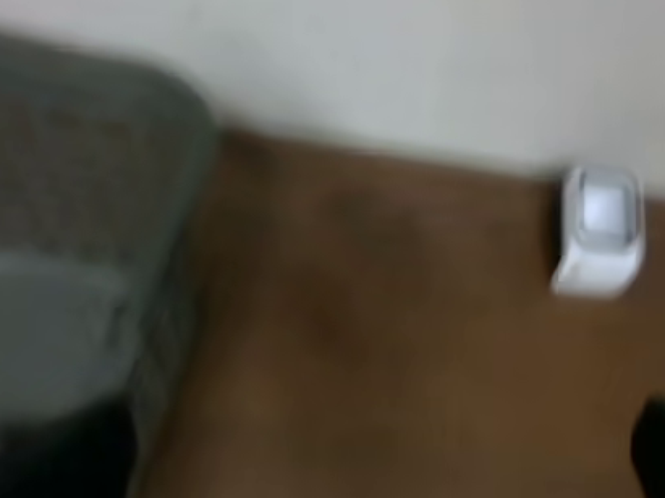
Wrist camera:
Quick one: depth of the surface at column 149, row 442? About 18.8 in
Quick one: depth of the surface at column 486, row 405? About 20.6 in
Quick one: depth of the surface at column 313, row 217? About 24.3 in
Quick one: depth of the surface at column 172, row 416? About 19.9 in
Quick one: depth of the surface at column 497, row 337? About 21.9 in
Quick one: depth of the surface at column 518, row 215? About 24.9 in
